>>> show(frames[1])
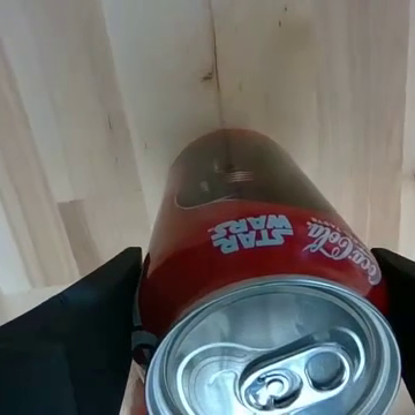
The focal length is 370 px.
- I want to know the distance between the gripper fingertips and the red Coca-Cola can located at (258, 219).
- Something like 3.2 centimetres.
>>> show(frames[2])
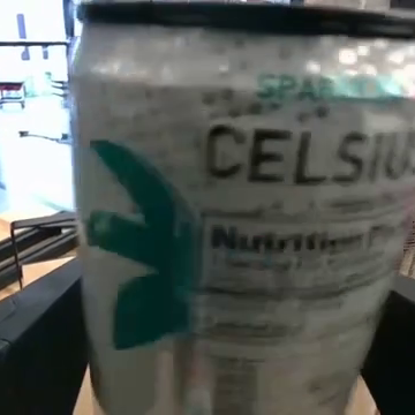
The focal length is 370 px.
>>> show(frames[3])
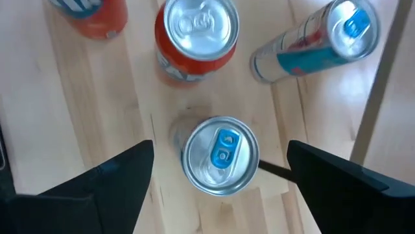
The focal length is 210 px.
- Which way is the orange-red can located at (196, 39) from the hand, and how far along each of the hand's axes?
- It's 1.7 centimetres to the left, 5.3 centimetres up and 5.8 centimetres forward.
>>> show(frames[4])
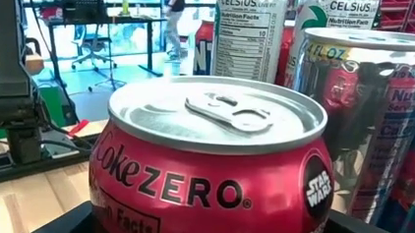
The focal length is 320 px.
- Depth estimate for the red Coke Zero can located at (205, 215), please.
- Looks like 6.8 centimetres.
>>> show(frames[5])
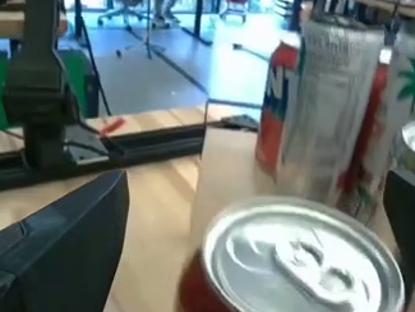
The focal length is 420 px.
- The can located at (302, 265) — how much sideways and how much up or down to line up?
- Adjust 1.0 centimetres to the right and 2.1 centimetres down.
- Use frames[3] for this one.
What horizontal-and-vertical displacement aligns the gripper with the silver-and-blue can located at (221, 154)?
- I'd say 0.1 centimetres to the left and 1.7 centimetres down.
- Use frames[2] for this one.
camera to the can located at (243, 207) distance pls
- Roughly 5.4 centimetres from the viewpoint.
